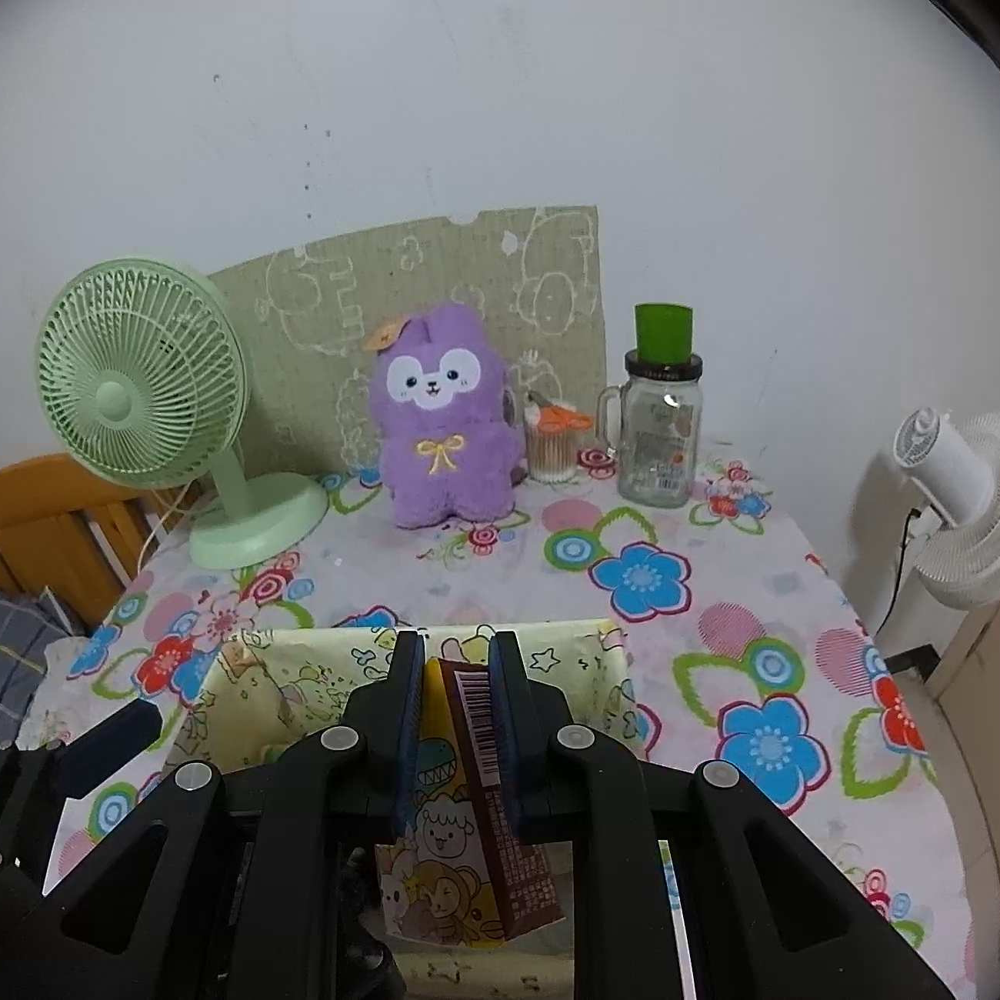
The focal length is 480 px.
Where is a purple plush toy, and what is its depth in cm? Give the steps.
Location: (451, 453)
Edge pixels: (379, 427), (503, 406)
Span in the image = √((503 - 379)² + (427 - 406)²) = 126 px
Actual span ≈ 11.9 cm
Depth = focal length × actual span / span in the image = 480 × 11.9 / 126 = 45.3 cm
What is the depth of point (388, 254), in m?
0.438
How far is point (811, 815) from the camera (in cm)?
16.9
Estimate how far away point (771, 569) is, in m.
0.330
